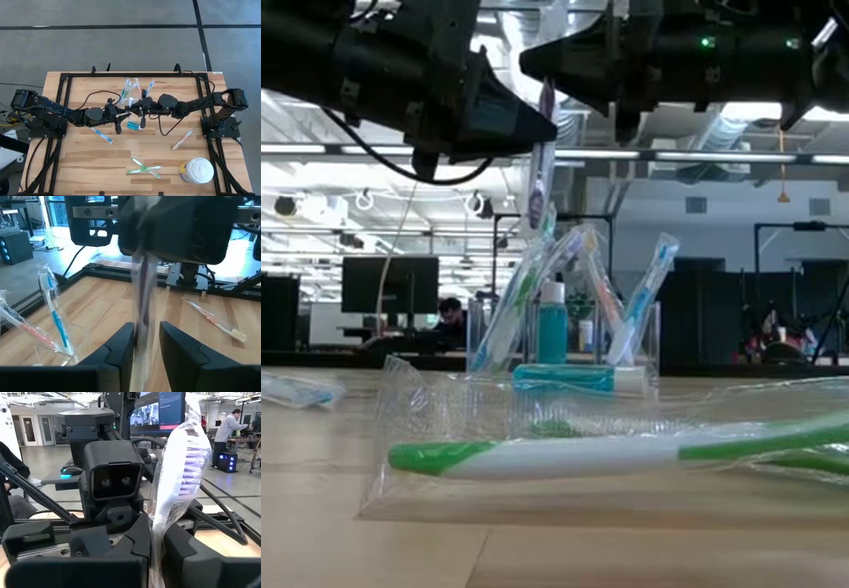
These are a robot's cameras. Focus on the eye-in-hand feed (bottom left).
Q1. In three-dimensional space, how far apart are point 7,429 and the wrapped toothbrush near 180,473?
Options: 13.0 m | 7.4 m | 2.4 m | 4.2 m
A1. 4.2 m

Q2. Quick check: how far is point 236,427 from point 205,530?
Options: 2.1 m | 21.3 m | 9.9 m | 4.6 m
A2. 4.6 m

Q3. Give me the depth of point 144,435.
Options: 1.0 m | 1.9 m
A3. 1.0 m

Q4. Work out how much farther point 232,434 lies from the camera than point 7,429 does.
Options: 1.0 m | 0.5 m | 0.3 m | 0.7 m
A4. 1.0 m

Q5. Given 6 m, is point 236,427 nearer the camera than that?
Options: No | Yes
A5. Yes

Q6. Where along the depth axis is point 14,437, counting from the camera?
Options: 7.5 m | 11.0 m | 5.1 m | 3.5 m
A6. 3.5 m

